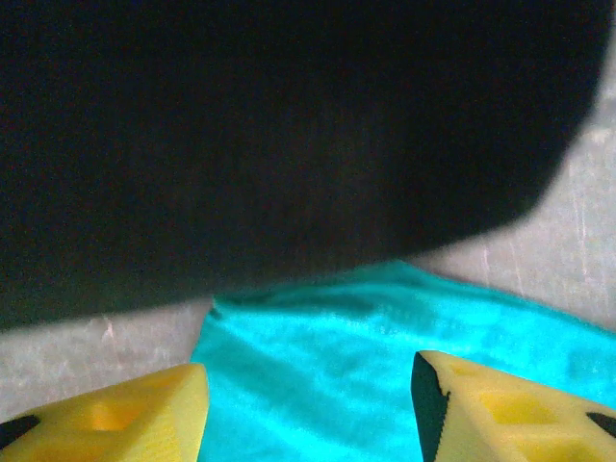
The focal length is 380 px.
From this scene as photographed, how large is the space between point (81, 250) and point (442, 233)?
0.359 feet

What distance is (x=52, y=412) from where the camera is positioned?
0.204 ft

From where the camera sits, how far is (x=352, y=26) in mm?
96

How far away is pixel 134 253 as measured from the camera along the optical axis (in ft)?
0.38

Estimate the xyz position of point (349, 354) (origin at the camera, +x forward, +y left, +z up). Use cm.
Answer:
(11.7, -1.4, -3.8)

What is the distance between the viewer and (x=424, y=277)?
110 mm

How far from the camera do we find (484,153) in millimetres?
101

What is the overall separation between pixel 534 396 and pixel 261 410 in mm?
86

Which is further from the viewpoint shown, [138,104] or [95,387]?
[95,387]

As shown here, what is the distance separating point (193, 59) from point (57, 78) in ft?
0.13

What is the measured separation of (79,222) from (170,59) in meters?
0.06

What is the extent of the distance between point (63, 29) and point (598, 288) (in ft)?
0.55

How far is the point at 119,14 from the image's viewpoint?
0.10m

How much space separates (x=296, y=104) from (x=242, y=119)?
0.02m

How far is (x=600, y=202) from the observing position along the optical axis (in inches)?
3.99

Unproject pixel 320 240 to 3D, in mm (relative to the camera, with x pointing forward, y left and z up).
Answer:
(110, -5, -2)

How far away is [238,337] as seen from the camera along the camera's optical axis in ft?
0.39

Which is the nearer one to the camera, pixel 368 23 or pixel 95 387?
pixel 368 23

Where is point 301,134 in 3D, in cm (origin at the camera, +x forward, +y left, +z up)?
(10.4, 0.0, 2.7)

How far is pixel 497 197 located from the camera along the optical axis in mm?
103

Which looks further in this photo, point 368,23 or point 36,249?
point 36,249
